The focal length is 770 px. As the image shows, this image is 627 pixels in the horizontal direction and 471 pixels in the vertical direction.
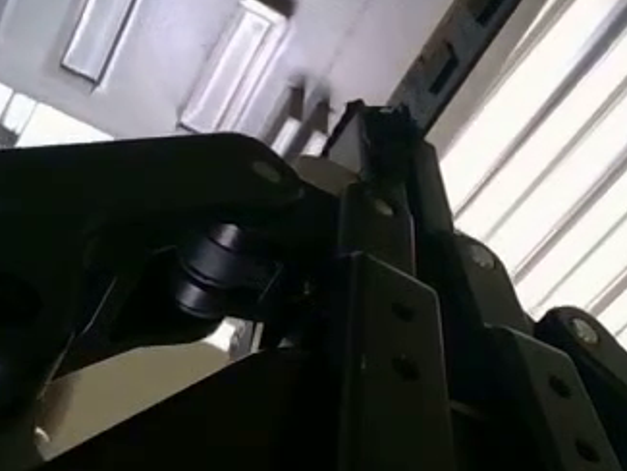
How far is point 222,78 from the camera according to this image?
25.9 cm

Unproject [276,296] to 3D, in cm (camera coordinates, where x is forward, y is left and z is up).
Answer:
(11.1, 0.5, -0.9)

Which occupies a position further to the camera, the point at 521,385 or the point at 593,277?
the point at 593,277

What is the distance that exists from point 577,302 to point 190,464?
27.5 cm

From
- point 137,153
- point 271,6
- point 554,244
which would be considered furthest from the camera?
point 554,244

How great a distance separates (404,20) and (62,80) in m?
0.119

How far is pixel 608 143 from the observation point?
28.0 cm

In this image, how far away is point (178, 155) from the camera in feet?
0.340

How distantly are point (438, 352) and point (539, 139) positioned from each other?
0.210 metres

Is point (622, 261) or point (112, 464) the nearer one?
point (112, 464)

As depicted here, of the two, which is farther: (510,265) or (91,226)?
(510,265)

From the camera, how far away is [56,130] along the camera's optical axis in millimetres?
287

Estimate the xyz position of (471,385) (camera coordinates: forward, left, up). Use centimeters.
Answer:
(9.8, -2.0, -1.9)

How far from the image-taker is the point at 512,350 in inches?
3.72

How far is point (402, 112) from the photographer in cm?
15.6

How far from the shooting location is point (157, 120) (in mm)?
273

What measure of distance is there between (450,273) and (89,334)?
54mm

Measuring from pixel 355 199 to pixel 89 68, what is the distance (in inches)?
6.86

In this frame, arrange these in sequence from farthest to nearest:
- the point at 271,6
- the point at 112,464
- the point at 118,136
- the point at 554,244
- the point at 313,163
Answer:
1. the point at 554,244
2. the point at 118,136
3. the point at 271,6
4. the point at 313,163
5. the point at 112,464

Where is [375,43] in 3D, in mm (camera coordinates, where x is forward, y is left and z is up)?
(257, -21, 65)

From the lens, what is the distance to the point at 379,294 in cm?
9.2

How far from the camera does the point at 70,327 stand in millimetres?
75

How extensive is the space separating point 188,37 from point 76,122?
0.058 m
